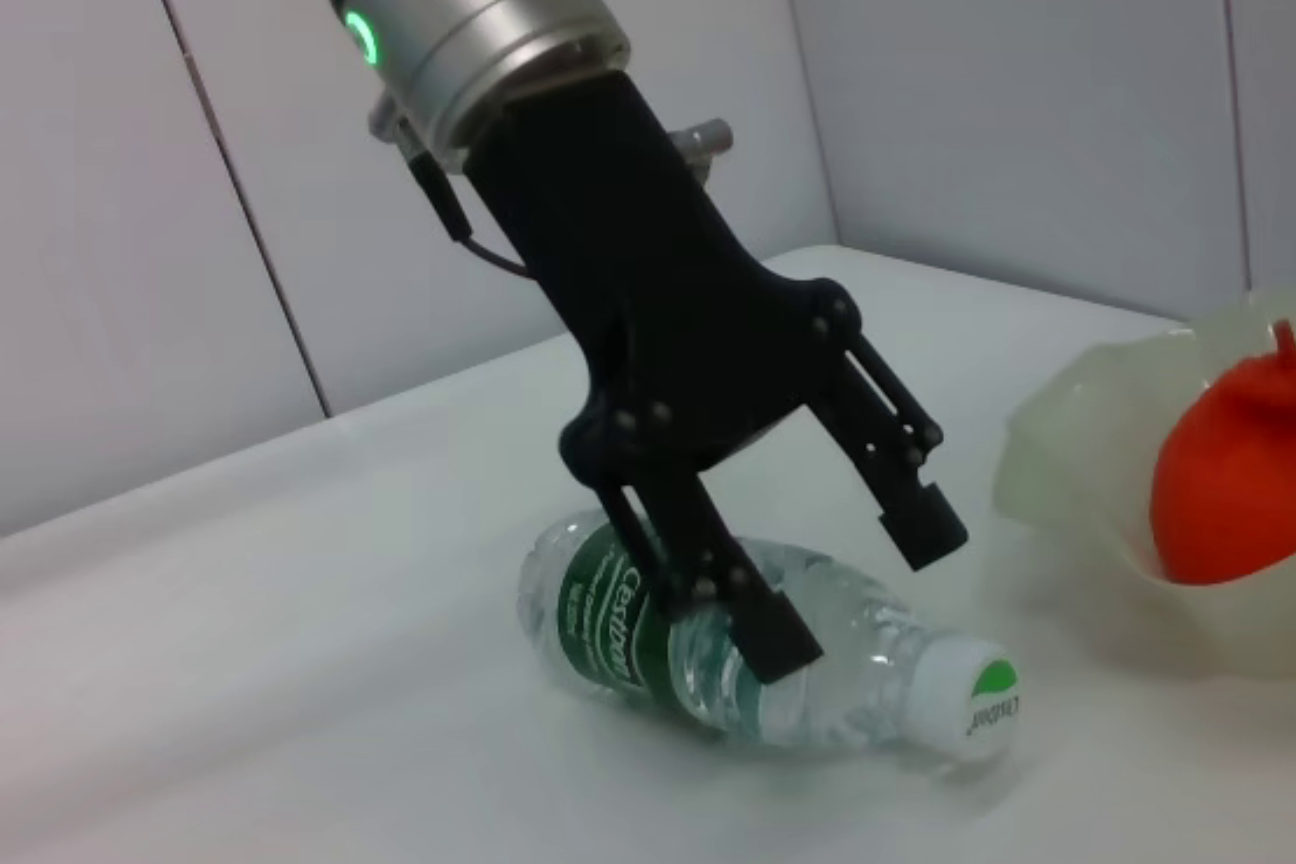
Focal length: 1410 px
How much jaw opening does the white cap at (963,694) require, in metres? 0.030
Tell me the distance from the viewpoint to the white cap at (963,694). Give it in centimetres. 37.1
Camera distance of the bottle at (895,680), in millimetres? 385
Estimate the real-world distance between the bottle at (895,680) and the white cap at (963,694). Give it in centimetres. 2.2
